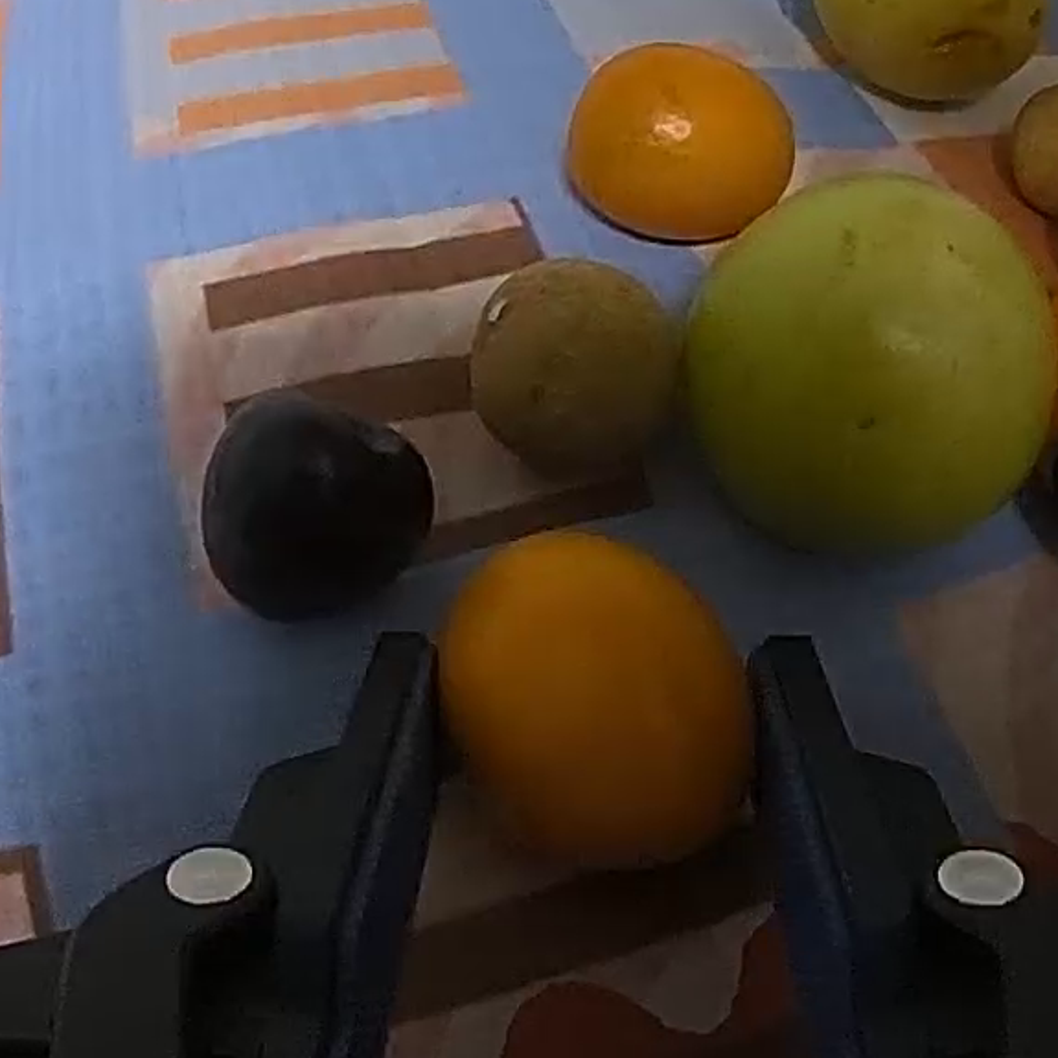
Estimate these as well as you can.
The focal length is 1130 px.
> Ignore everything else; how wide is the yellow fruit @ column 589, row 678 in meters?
roughly 0.031 meters
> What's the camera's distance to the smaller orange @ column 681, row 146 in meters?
0.169 meters or so.
